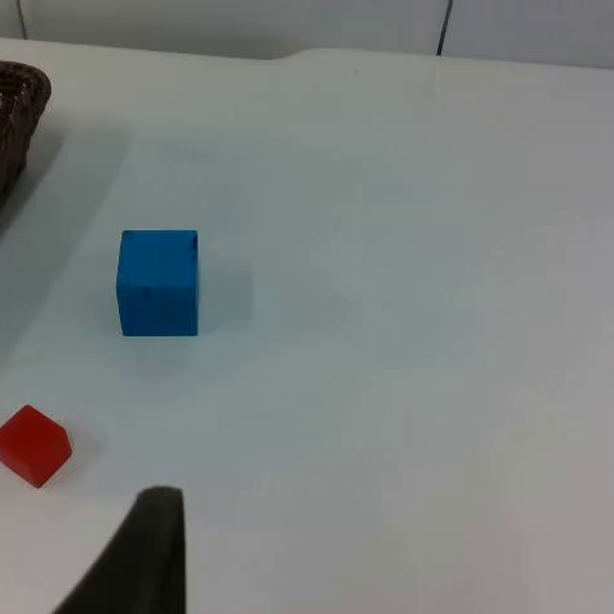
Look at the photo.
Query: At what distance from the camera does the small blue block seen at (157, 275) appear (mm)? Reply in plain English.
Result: The camera is 474 millimetres from the small blue block seen at (157, 275).
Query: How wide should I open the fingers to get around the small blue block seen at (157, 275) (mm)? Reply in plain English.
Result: The small blue block seen at (157, 275): about 49 millimetres.
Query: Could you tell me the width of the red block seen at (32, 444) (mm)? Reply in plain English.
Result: 39 millimetres
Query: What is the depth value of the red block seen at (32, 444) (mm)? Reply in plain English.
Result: 427 millimetres from the camera.
